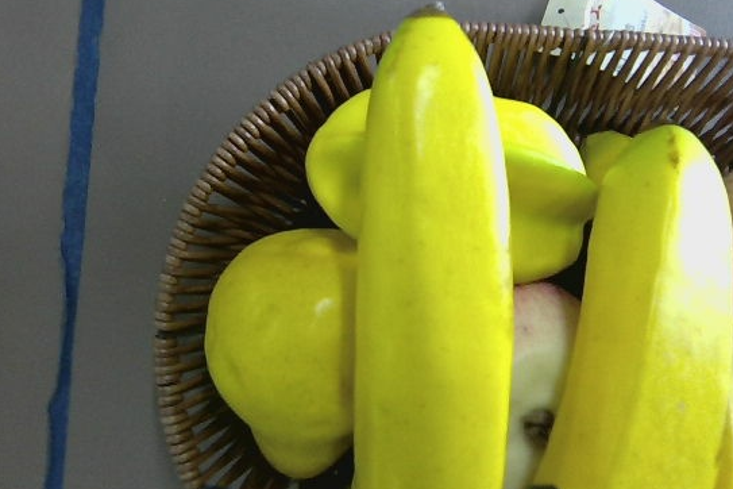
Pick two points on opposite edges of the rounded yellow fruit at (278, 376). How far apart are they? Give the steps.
Real span ~ 8.4 cm
Edges: (276, 467), (282, 232)
Span in pixels = sqrt((282 - 276)**2 + (467 - 232)**2) = 235 px
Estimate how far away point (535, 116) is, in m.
0.225
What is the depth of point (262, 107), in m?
0.224
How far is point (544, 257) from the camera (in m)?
0.209
